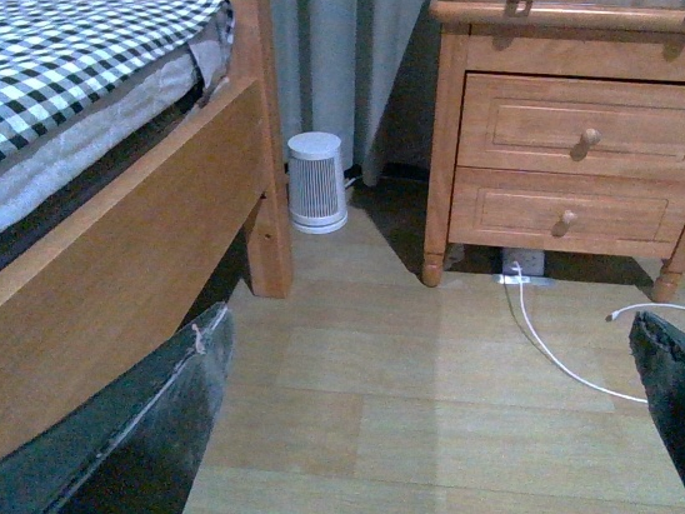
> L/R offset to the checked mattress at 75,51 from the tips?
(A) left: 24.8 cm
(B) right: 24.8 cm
A
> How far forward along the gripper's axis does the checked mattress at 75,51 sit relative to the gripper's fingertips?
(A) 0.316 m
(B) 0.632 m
A
